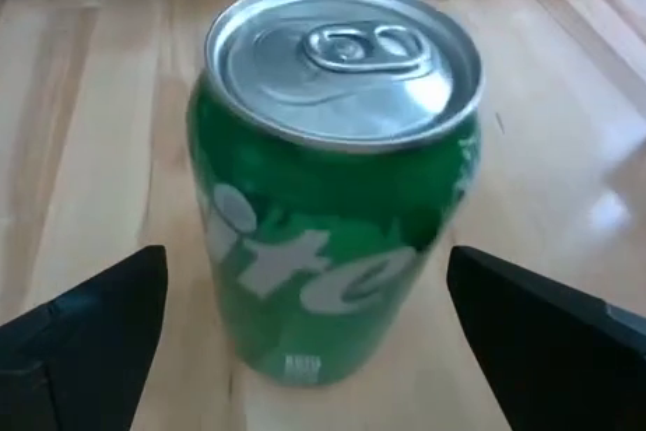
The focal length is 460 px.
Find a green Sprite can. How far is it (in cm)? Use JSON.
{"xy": [333, 121], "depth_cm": 8.5}
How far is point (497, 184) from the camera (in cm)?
23.0
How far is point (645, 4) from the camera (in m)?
0.345
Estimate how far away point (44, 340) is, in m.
0.063
